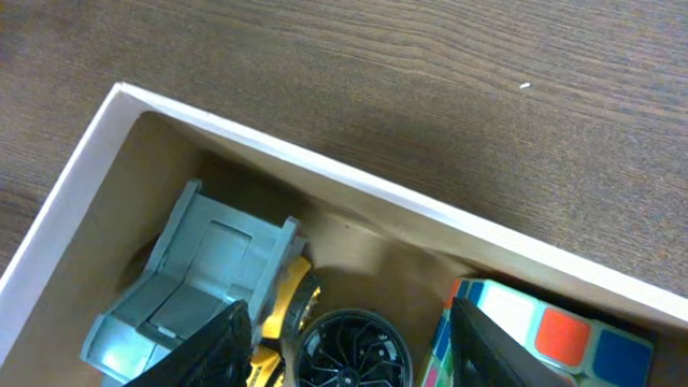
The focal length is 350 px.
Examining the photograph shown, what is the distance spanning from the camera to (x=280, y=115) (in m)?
0.212

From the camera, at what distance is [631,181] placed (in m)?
0.183

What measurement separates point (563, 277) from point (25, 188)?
28.8 centimetres

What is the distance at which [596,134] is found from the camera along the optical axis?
0.190 m

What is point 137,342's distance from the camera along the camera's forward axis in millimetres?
109

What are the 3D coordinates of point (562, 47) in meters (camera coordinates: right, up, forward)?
(0.131, 0.085, 0.204)

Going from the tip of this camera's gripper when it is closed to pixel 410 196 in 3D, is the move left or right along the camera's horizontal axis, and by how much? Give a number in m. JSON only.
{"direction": "right", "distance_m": 0.019}

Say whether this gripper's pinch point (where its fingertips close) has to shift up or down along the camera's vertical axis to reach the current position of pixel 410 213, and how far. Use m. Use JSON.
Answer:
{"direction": "up", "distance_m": 0.029}

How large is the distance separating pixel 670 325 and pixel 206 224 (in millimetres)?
145

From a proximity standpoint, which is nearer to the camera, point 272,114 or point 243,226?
point 243,226

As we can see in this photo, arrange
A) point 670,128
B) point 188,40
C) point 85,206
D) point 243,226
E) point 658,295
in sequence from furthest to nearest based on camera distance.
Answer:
1. point 188,40
2. point 670,128
3. point 243,226
4. point 85,206
5. point 658,295

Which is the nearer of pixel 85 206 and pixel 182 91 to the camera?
pixel 85 206

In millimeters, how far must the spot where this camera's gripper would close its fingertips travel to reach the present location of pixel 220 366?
32

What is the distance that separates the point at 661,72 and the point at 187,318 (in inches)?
10.55

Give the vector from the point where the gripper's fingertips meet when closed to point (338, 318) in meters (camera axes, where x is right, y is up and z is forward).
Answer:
(-0.001, -0.022, 0.062)

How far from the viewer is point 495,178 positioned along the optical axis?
0.190m

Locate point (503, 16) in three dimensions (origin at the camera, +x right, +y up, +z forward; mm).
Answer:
(100, 108, 213)

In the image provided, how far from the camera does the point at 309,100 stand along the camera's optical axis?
0.212 meters

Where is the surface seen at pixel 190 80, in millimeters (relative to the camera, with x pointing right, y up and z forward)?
(-97, 73, 224)

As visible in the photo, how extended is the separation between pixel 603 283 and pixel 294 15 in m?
0.221

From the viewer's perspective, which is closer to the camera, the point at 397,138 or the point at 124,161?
the point at 124,161

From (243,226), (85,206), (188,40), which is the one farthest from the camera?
(188,40)

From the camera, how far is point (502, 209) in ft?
0.610

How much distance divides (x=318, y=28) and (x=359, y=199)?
15.5 centimetres

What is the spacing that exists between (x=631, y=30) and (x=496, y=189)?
0.417ft

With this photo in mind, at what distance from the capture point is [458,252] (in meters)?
0.136

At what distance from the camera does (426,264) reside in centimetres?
18.1
